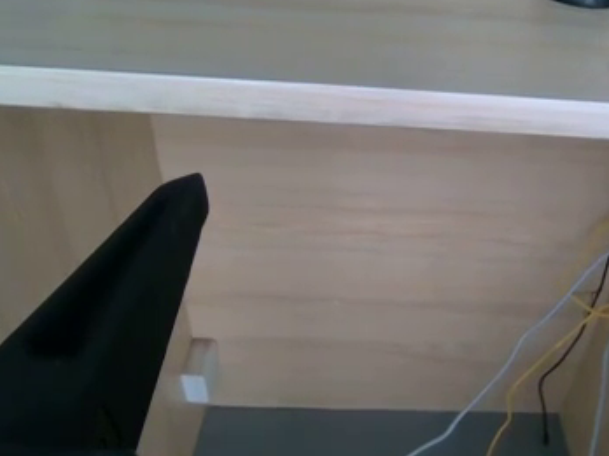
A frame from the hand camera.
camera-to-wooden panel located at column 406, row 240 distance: 0.87 metres
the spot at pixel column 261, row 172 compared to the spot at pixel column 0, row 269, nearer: The spot at pixel column 0, row 269
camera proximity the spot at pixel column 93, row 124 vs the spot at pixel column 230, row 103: The spot at pixel column 230, row 103
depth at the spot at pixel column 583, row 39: 0.27 metres
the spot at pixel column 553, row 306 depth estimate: 0.93 metres
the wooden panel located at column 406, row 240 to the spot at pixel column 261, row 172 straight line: 0.25 metres
